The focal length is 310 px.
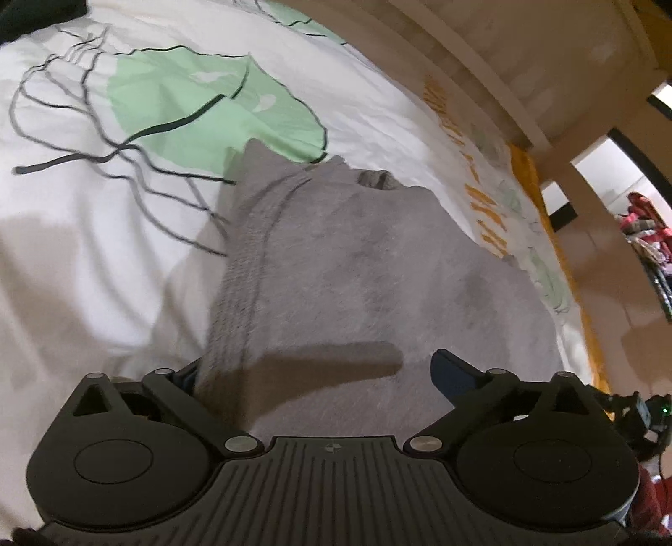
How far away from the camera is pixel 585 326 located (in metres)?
0.58

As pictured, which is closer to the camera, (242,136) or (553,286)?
(242,136)

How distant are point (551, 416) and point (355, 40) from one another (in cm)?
82.3

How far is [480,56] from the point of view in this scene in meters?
0.78

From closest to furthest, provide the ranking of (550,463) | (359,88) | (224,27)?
1. (550,463)
2. (224,27)
3. (359,88)

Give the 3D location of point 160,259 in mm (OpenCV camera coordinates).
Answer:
(-84, -12, 133)

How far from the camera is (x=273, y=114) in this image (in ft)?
0.89

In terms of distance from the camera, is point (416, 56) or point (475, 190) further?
point (416, 56)

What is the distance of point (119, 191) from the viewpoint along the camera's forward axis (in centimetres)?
13.2

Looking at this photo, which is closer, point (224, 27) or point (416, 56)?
point (224, 27)

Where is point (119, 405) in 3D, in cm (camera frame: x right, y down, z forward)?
(-6.1, 3.4, 6.9)

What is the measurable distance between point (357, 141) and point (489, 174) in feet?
1.63

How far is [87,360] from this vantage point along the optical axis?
89mm

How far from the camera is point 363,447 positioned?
63mm

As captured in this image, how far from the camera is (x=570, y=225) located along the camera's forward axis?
2.753 feet

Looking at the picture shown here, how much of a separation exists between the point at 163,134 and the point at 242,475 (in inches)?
8.18

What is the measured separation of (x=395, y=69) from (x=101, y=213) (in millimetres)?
777

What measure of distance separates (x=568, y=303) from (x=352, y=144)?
1.927 ft

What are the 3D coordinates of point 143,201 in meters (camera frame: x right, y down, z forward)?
(-0.103, -0.044, 0.140)

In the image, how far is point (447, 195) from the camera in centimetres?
42.1

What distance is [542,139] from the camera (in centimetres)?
94.1

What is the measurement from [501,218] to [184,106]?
0.53 meters

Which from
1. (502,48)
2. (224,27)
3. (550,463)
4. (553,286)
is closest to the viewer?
(550,463)
